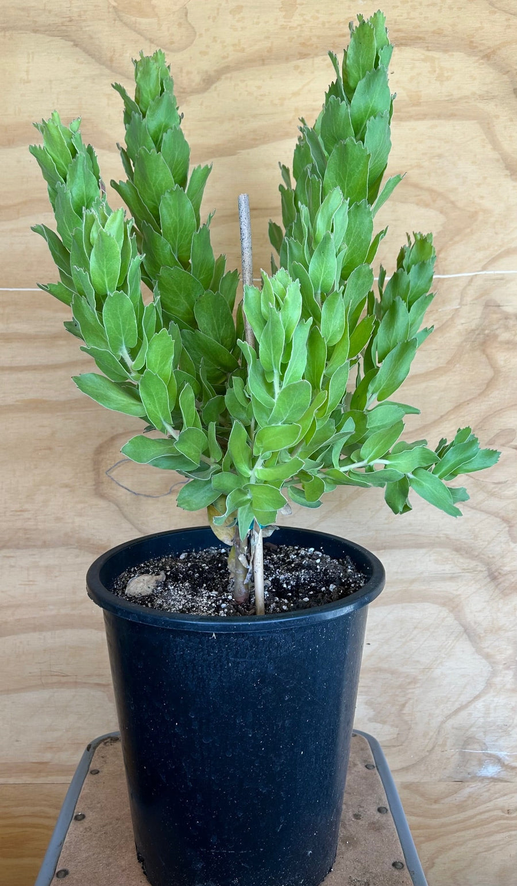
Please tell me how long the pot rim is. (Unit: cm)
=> 24.8 centimeters
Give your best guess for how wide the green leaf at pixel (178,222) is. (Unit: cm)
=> 2.9 centimeters
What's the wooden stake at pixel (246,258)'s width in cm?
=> 1.0 centimeters
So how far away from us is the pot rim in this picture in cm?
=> 84.4 centimeters
